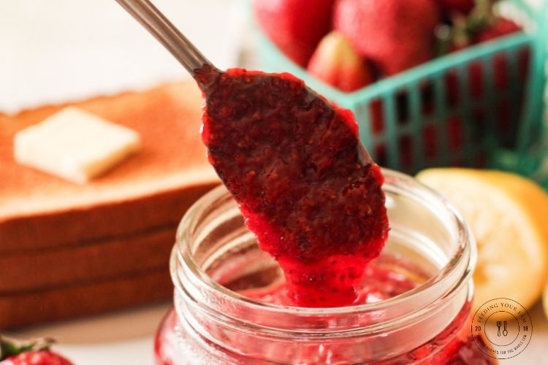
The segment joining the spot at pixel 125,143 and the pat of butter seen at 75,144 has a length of 15 millimeters.
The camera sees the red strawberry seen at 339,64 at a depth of 419 millimeters.
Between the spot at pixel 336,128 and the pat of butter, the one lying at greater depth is the pat of butter.
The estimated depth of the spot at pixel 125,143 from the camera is 388 millimeters.
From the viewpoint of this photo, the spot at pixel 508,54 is 422 millimeters away.
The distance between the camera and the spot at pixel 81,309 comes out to 375 millimeters.
